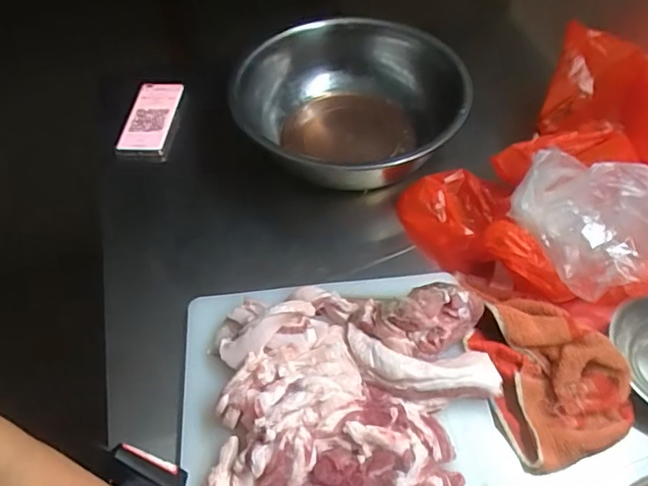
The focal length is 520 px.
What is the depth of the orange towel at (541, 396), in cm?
58.4
